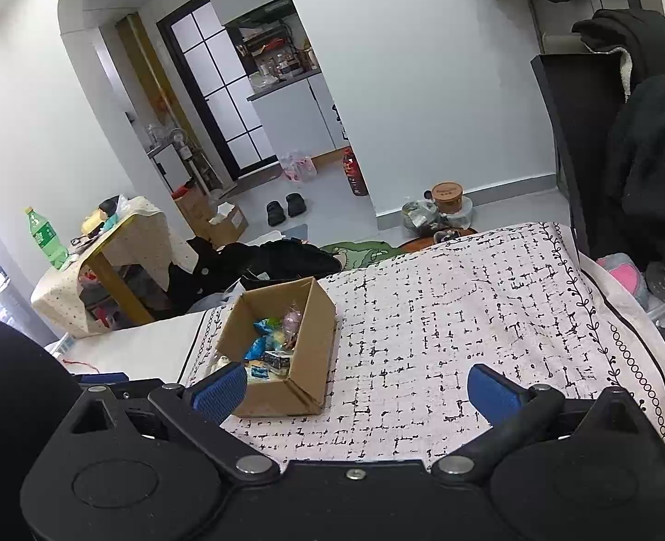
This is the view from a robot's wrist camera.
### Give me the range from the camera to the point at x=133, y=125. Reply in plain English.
8.4 feet from the camera.

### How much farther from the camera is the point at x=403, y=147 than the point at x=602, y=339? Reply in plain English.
3.5 feet more distance.

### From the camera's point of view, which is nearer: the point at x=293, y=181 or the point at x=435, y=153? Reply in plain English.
The point at x=435, y=153 is in front.

